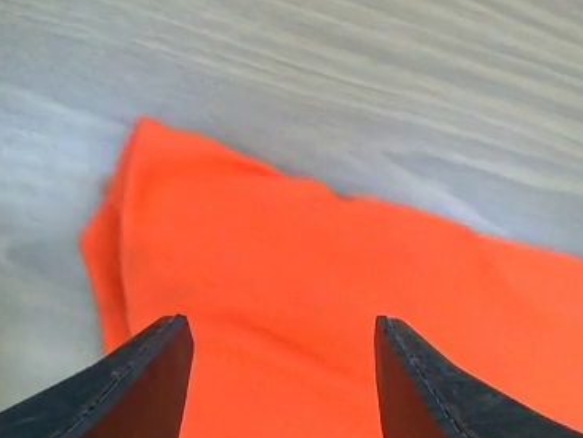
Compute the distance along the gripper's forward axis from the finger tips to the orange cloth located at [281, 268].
Roughly 3.1 inches.
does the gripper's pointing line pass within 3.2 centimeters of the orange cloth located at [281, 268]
No.
